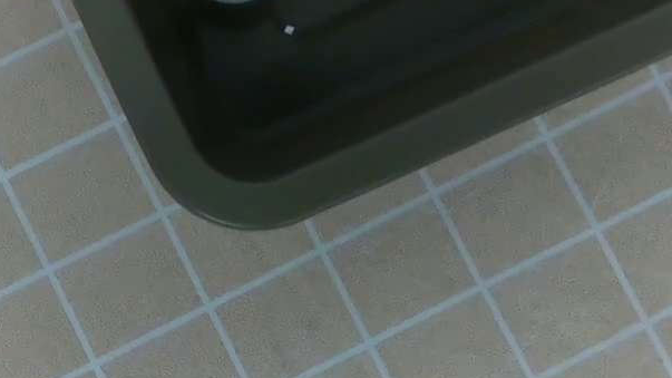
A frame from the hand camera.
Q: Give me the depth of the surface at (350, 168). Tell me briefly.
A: Depth: 29.4cm.
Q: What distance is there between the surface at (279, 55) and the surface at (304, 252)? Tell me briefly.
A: About 7.6cm apart.
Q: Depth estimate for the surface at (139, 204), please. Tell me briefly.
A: I'd say 37.5cm.
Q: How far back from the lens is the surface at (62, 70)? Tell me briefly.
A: It's roughly 37.6cm from the lens.
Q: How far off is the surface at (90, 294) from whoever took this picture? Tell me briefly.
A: 36.9cm from the camera.
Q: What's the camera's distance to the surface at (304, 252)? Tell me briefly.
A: Roughly 38.1cm from the viewpoint.
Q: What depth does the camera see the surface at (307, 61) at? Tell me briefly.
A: I'd say 38.9cm.
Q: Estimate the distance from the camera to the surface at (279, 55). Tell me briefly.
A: About 38.8cm from the camera.
